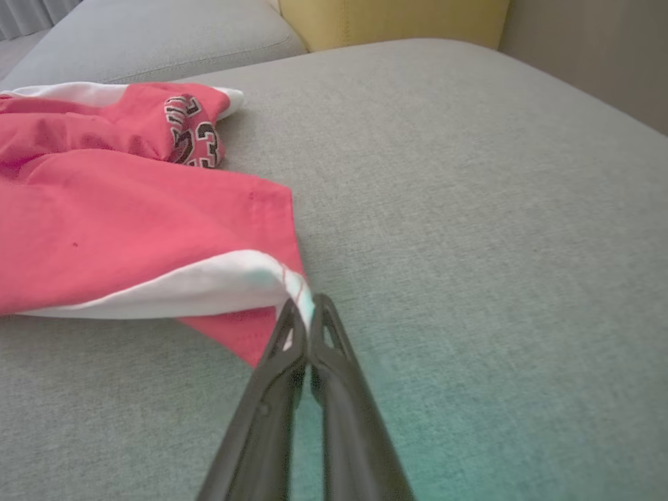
Between the shorts at <68, 223> and the surface at <560, 280>, the distance is 21.5 cm.
Looking through the camera, the shorts at <68, 223> is about 13.4 cm away.
The surface at <392, 394> sits 12.8 cm from the camera.
Looking at the surface at <558, 120> and the surface at <599, 256>, the camera sits closer to the surface at <599, 256>.
Between the surface at <599, 256> and the surface at <558, 120>, the distance is 13.5 cm.
As for the surface at <568, 150> and the surface at <385, 245>, the farther away is the surface at <568, 150>.
The surface at <560, 280> is at a depth of 16.1 cm.
The depth of the surface at <481, 305> is 15.2 cm.
